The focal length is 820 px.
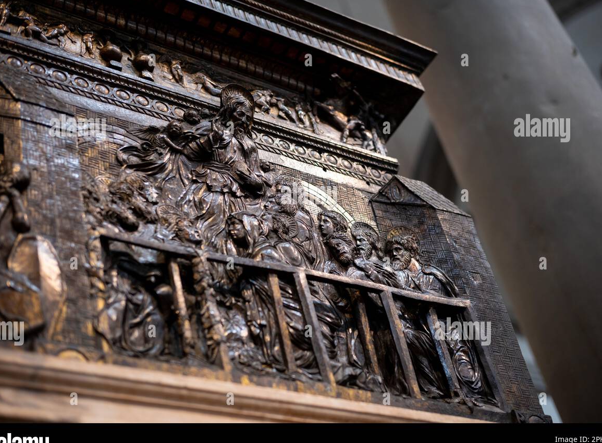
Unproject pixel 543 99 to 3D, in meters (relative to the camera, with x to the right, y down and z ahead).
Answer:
(1.63, -0.82, 5.48)

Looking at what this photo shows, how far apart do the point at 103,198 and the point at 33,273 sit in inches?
22.1

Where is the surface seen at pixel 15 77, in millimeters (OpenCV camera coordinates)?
(-1167, -590, 3363)

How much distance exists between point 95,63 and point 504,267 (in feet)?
9.88

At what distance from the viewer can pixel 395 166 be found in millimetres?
4600

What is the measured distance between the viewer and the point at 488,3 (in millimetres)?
5969

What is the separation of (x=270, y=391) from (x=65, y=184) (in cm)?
111

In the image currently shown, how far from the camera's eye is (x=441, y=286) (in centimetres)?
394

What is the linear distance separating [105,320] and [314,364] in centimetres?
83

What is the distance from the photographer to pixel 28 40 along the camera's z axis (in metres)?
3.61

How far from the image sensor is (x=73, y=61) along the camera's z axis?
367 centimetres

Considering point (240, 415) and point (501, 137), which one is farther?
point (501, 137)

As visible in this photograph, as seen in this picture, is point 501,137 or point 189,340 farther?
point 501,137

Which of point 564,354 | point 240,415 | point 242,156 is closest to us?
point 240,415

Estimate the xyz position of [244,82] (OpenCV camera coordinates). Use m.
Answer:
(-0.30, -0.74, 4.39)

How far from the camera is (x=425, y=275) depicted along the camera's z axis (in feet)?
13.0

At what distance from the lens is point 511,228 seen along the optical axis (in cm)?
538

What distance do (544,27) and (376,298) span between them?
3217 mm

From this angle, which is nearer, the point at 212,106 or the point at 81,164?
the point at 81,164

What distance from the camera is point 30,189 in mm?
3002

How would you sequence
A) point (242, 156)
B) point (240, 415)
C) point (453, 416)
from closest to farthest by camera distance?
1. point (240, 415)
2. point (453, 416)
3. point (242, 156)

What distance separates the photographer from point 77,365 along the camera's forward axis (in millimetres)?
2539
